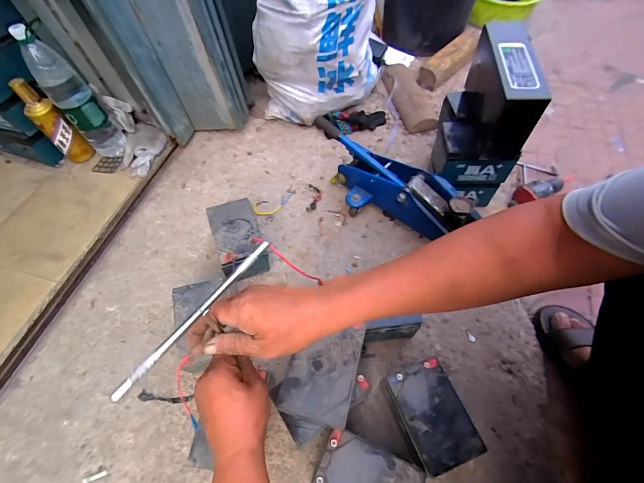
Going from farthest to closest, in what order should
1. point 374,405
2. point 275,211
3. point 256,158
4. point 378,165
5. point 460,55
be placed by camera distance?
point 460,55, point 256,158, point 275,211, point 378,165, point 374,405

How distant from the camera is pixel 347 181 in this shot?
0.812 meters

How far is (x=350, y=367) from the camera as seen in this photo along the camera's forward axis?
45.0 centimetres

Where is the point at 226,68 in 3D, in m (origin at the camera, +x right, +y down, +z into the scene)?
(-0.247, -0.449, 0.819)

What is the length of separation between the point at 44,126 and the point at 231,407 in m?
0.931

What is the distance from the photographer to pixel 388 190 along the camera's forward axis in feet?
2.401

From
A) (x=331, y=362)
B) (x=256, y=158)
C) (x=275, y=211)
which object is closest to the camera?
(x=331, y=362)

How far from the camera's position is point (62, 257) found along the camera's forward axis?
0.758m

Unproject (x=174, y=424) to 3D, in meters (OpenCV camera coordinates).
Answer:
(-0.275, 0.342, 0.589)

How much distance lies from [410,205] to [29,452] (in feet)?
2.824

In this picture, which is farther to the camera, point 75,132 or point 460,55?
point 460,55

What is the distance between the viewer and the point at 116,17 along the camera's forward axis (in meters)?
0.666

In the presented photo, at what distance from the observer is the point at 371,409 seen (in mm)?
595

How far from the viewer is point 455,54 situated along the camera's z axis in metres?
1.119

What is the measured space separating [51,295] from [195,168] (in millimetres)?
452

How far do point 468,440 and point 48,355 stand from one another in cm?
79.1

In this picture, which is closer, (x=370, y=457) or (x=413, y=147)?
(x=370, y=457)

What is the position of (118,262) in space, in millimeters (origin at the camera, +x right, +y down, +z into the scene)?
(-480, 50, 745)

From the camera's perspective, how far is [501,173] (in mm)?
700

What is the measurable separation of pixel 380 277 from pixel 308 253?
44.3 cm

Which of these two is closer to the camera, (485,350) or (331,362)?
(331,362)

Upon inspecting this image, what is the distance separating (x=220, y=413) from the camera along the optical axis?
0.345 metres

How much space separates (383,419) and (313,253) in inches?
14.90
